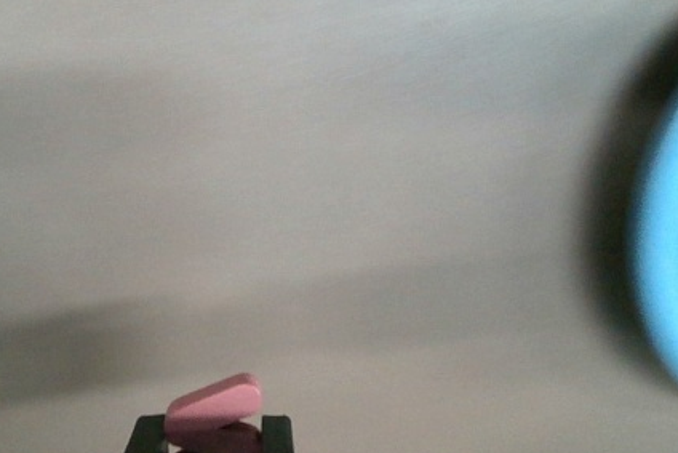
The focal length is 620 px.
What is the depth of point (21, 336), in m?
0.232
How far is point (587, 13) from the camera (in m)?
0.227
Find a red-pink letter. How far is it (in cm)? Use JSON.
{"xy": [216, 399], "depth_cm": 14.6}
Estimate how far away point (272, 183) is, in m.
0.229
